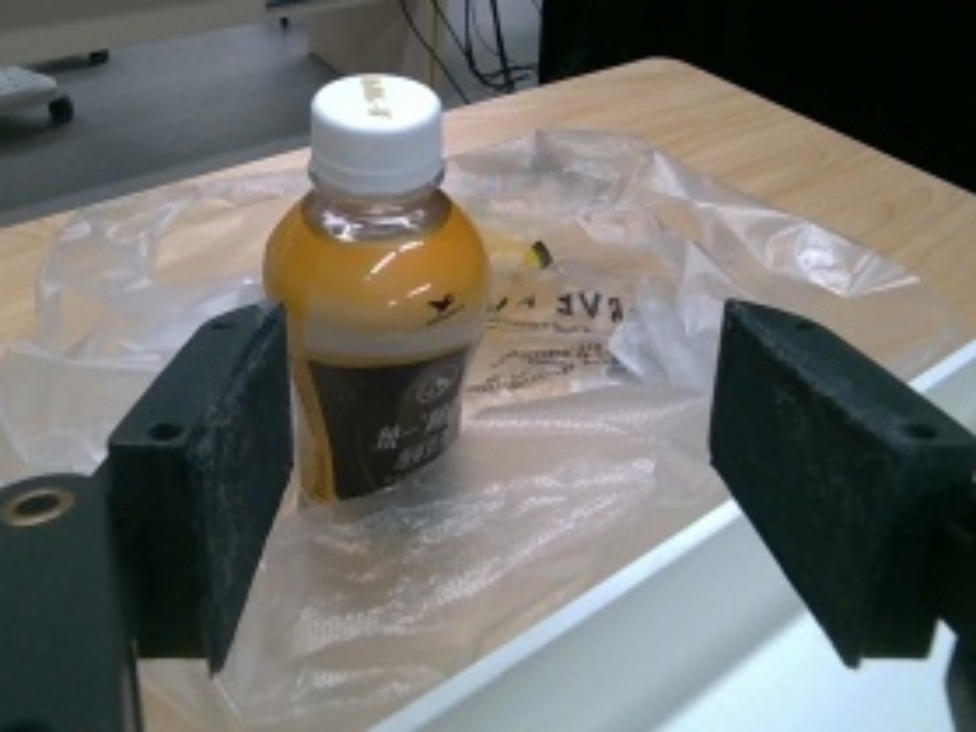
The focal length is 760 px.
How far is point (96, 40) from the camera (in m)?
1.29
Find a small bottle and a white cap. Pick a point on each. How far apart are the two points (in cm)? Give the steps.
Small bottle: pixel (376, 257), depth ≈ 17.6 cm
White cap: pixel (376, 110), depth ≈ 16.7 cm
Offset in the image plane ≈ 3.2 cm
Depth offset = 17.6 − 16.7 = 0.9 cm
Distance = √(offset in the image plane² + depth offset²) = √(3.2² + 0.9²) = 3.3 cm
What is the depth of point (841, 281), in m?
0.29
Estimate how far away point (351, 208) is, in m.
0.17
